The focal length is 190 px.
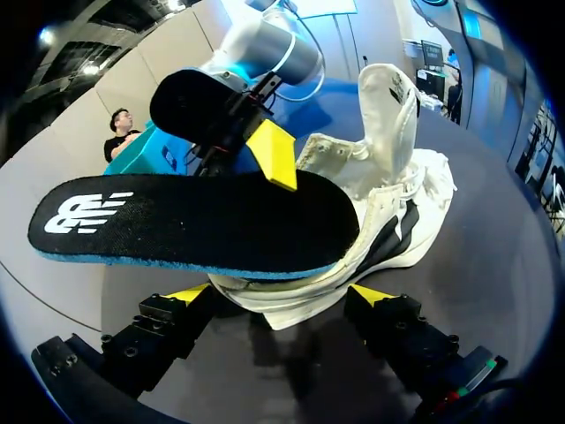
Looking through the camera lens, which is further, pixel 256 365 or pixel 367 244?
pixel 256 365

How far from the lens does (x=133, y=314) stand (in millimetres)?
215

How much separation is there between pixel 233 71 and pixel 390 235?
0.28 meters

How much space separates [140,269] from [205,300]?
11.40 inches

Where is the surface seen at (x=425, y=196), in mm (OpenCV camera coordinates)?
(134, -19, 135)

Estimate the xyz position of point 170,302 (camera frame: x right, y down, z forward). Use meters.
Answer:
(-0.049, 0.038, 0.066)

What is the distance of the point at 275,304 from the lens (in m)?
0.12

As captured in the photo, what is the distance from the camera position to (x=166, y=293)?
226mm

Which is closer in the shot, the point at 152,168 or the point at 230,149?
the point at 230,149

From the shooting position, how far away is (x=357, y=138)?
0.31m

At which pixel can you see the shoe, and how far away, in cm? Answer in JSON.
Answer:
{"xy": [388, 203], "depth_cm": 10.3}

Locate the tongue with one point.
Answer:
[388,98]

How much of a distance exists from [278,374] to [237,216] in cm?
16.3

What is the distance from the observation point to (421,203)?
0.440ft

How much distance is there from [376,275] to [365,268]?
2.12 inches

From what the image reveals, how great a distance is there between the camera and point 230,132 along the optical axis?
5.69 inches

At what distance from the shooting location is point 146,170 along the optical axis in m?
0.25

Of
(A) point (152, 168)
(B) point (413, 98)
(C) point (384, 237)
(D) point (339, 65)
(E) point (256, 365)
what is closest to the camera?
(B) point (413, 98)

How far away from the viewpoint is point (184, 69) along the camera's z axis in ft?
0.35
